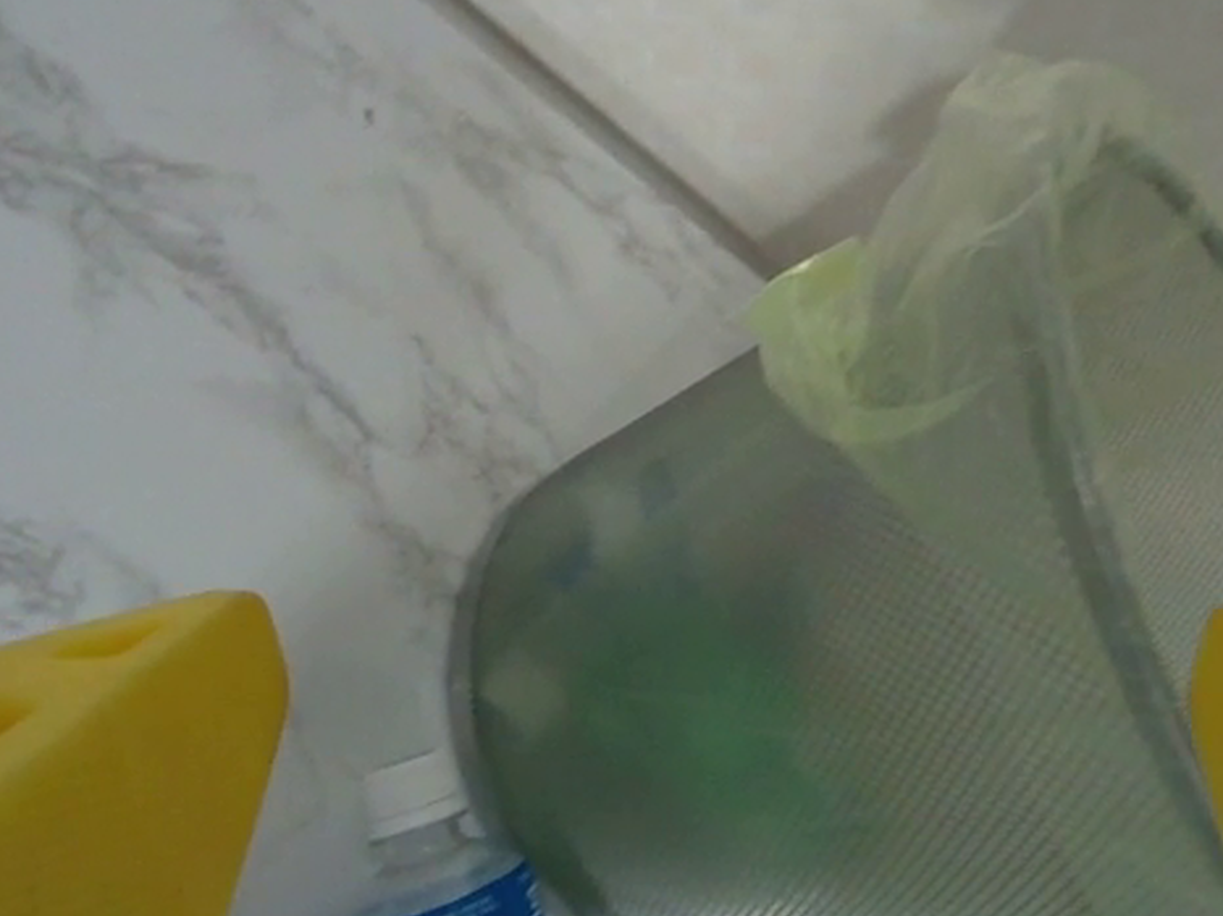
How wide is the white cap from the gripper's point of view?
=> I'd say 2.1 centimetres.
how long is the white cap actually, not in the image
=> Around 3.0 centimetres long.
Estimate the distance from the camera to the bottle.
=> 31.3 centimetres or so.
